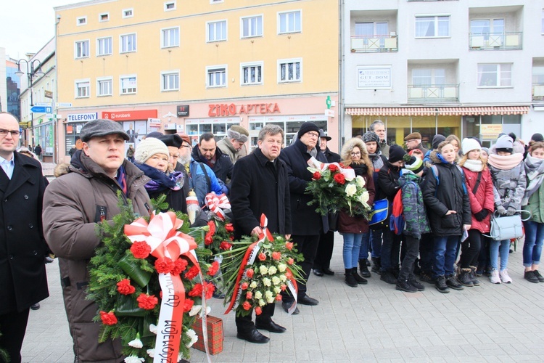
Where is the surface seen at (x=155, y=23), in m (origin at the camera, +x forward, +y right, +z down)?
(31.00, -8.55, -11.59)

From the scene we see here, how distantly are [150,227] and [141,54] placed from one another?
32027 mm

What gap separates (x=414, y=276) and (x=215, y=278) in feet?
12.1

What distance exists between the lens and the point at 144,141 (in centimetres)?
376

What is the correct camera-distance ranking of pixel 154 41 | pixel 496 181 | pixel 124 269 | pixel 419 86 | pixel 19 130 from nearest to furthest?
pixel 124 269 → pixel 19 130 → pixel 496 181 → pixel 419 86 → pixel 154 41

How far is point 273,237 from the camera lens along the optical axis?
169 inches

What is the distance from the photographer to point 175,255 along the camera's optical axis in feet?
7.91

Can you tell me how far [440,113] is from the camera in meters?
25.5

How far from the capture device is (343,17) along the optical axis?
85.9 ft

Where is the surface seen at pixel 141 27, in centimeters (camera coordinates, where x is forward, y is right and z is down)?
(3166, -982, -1151)

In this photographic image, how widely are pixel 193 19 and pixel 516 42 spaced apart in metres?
21.1

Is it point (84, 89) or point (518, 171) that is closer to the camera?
point (518, 171)

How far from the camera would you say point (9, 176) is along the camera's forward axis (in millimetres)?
3090

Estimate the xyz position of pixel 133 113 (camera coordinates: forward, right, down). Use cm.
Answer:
(3164, -1036, -508)

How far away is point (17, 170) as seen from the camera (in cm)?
311

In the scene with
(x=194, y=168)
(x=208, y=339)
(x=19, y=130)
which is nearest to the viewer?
(x=19, y=130)

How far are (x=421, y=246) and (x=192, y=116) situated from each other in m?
25.5

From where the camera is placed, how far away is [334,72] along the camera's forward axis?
26.3 m

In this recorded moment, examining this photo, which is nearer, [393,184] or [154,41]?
[393,184]

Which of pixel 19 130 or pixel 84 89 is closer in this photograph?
pixel 19 130

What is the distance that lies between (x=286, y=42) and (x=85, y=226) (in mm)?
26673

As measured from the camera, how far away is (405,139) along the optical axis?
7418 millimetres

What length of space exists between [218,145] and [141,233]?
4799 mm
